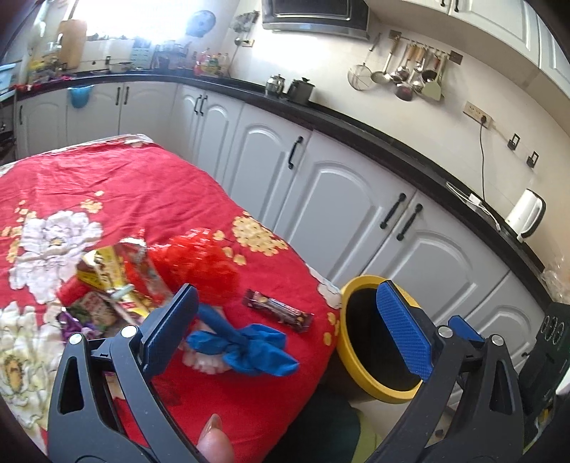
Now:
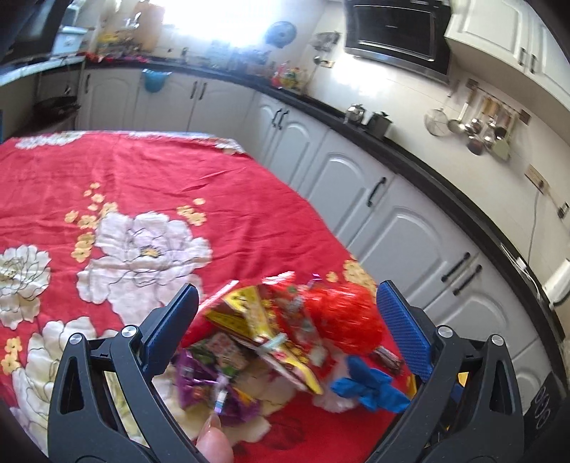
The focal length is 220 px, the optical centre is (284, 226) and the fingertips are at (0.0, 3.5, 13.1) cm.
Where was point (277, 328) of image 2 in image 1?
[127, 280]
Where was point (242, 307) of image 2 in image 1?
[94, 263]
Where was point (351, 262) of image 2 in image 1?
[241, 218]
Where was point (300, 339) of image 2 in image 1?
[151, 291]
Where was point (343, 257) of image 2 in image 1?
[234, 215]
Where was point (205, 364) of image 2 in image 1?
[83, 322]
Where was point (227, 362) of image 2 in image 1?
[99, 319]
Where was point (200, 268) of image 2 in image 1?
[90, 246]
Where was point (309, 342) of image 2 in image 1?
[160, 292]
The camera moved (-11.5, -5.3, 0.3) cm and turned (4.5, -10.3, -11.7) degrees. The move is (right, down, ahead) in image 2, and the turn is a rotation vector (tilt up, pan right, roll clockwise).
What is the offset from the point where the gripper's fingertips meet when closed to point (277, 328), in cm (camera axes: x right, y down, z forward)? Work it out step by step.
In image 1: (127, 280)
Lens distortion: too large to triangulate
Estimated depth ~ 17.7 cm
Right of the camera ~ -0.7 cm
Down from the camera ~ 8.9 cm
Offset = (right, down, depth) - fingertips = (-0.7, 8.9, 17.7) - (0.0, 3.5, 13.1) = (-0.7, 5.4, 4.6) cm
Between the fingers? no
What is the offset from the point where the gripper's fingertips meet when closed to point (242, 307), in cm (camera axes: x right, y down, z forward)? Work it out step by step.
In image 1: (94, 263)
Lens distortion: too large to triangulate
Estimated depth ~ 16.7 cm
Right of the camera ~ -3.5 cm
Down from the camera ~ 6.6 cm
Offset = (right, down, depth) - fingertips = (-3.5, 6.6, 16.7) - (0.0, 3.5, 13.1) = (-3.5, 3.1, 3.6) cm
Between the fingers? no
